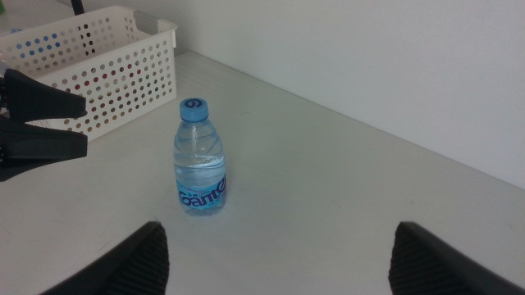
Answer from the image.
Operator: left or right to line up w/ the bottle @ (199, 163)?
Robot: Confirmed: left.
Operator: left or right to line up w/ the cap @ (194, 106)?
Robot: Confirmed: left.
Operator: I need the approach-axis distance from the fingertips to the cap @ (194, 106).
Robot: About 30.5 cm along the axis.
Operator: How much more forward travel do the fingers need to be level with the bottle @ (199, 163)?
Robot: 30.3 cm ahead.
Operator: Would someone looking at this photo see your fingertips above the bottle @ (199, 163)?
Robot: No.
